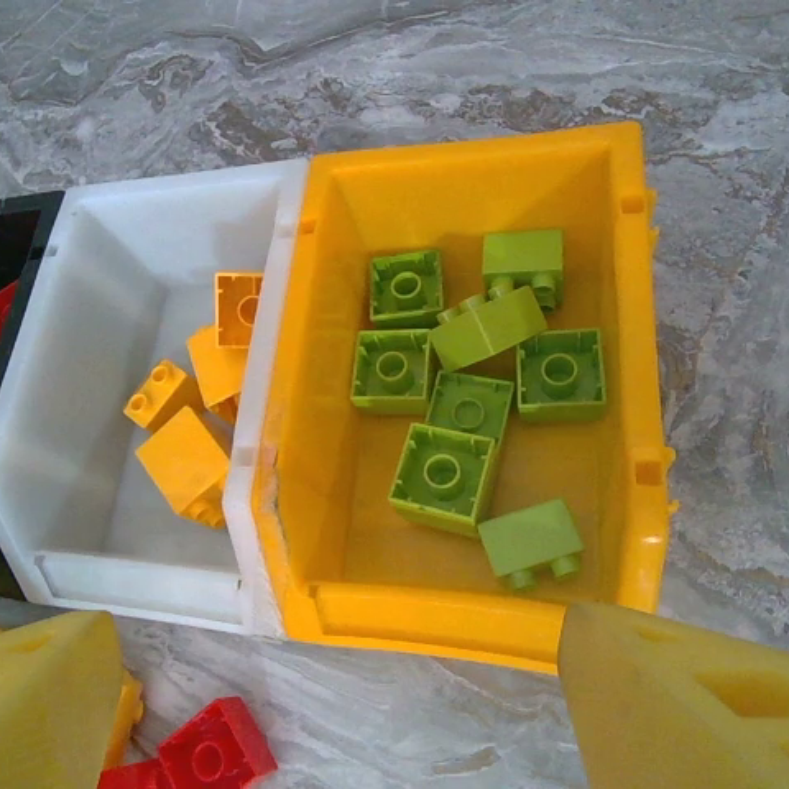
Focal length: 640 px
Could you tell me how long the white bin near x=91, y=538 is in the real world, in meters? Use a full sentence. The longest measurement of the white bin near x=91, y=538 is around 0.183 m.
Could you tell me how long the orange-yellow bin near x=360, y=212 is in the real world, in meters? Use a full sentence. The longest measurement of the orange-yellow bin near x=360, y=212 is around 0.182 m.
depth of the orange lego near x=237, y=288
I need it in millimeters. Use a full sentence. Along the camera's viewing axis, the orange lego near x=237, y=288 is 275 mm out.
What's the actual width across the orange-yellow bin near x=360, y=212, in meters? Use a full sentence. For the orange-yellow bin near x=360, y=212, the width is 0.119 m.
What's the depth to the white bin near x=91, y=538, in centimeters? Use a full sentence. The range from the camera to the white bin near x=91, y=538 is 29.6 cm.
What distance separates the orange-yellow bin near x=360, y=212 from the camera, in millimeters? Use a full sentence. The camera is separated from the orange-yellow bin near x=360, y=212 by 266 mm.
